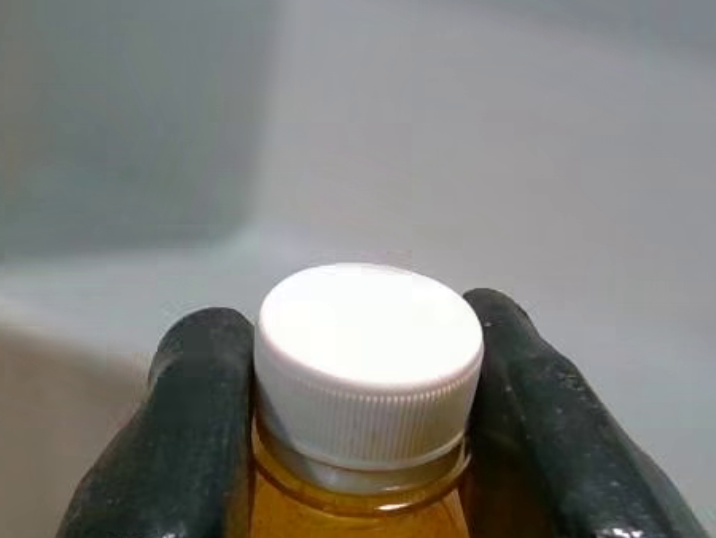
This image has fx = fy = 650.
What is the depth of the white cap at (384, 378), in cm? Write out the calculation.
Actual size ≈ 2.5 cm
Edges: (256, 378), (478, 378)
Size in pixels = 478 - 256 = 222 px
Depth = focal length × actual size / size in pixels = 650 × 2.5 / 222 = 7.3 cm
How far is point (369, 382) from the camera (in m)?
0.068
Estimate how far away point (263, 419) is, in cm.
7.6
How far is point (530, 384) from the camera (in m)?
0.071
